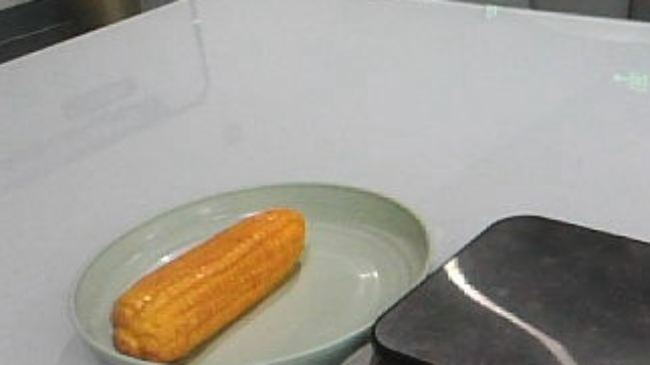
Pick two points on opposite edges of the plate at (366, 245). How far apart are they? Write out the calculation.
Real size: about 19.2 cm
Opposite edges: (76, 321), (428, 251)
Size in the image = sqrt((428 - 76)^2 + (321 - 251)^2) = 359 px
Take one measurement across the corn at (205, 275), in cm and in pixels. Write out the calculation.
Real size: about 4.4 cm
Opposite edges: (188, 251), (235, 319)
Size in the image = sqrt((235 - 188)^2 + (319 - 251)^2) = 83 px
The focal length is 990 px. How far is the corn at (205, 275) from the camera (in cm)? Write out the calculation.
Depth = focal length * real size / size in the image = 990 * 4.4 / 83 = 52.5 cm
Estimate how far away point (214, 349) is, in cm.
51.6
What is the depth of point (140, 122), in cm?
83.4
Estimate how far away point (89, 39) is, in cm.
105.6
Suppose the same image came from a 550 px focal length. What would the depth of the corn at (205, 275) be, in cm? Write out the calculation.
Depth = focal length * real size / size in the image = 550 * 4.4 / 83 = 29.2 cm
